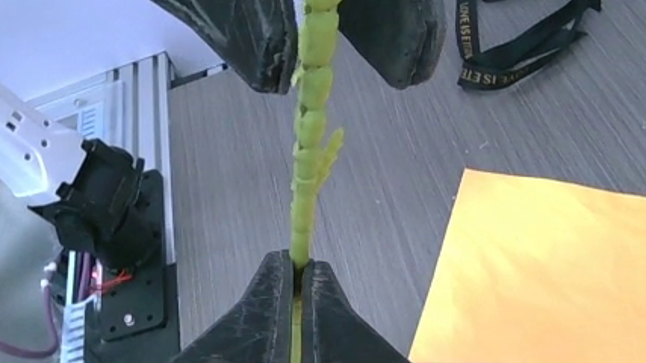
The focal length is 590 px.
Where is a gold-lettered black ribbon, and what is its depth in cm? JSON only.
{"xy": [493, 68], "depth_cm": 61.0}
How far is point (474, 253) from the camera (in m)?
0.524
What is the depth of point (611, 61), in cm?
59.7
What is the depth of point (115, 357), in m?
0.563
